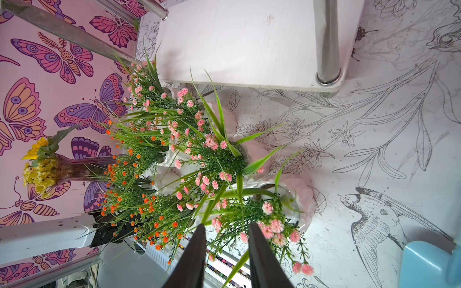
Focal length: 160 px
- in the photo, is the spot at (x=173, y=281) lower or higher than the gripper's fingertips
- lower
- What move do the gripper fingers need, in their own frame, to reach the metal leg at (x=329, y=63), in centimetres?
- 11.6 cm right, 7.9 cm up, 14.1 cm forward
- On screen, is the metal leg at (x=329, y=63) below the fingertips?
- no
